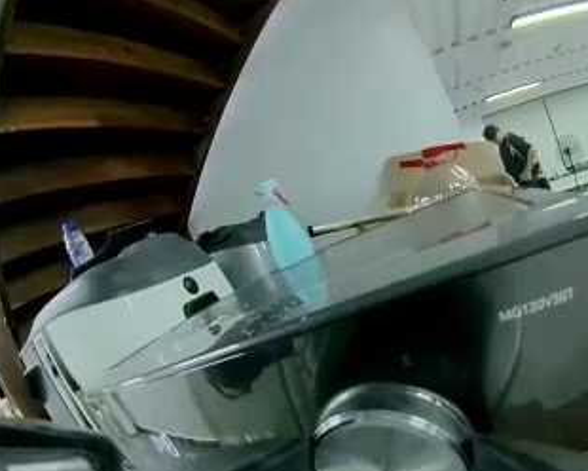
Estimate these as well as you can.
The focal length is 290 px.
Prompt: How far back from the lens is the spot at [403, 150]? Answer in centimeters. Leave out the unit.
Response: 148

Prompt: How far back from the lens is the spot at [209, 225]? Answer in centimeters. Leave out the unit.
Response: 204

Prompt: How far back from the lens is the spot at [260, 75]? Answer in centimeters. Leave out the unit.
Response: 167

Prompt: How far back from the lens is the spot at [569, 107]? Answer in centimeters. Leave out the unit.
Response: 411

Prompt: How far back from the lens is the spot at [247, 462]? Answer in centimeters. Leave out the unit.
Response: 6

